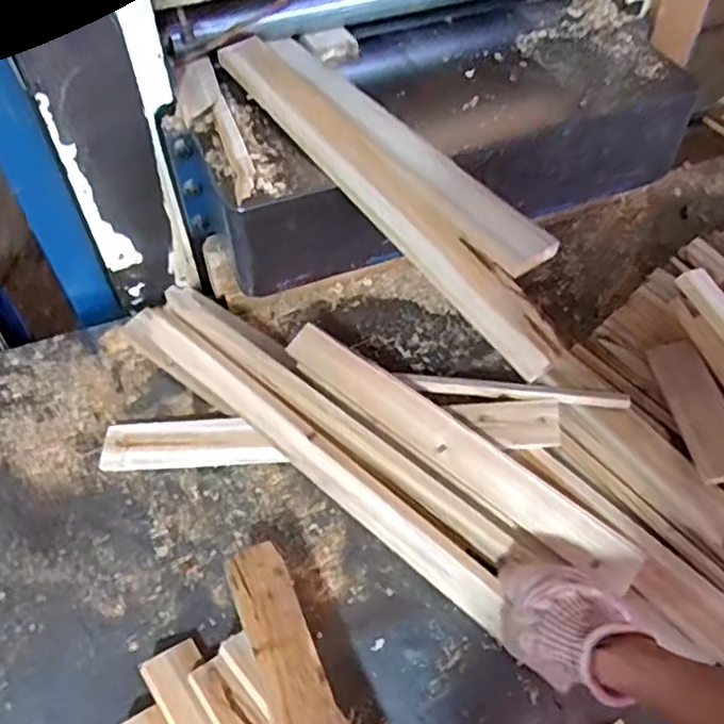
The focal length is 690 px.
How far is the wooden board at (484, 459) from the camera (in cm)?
69.0
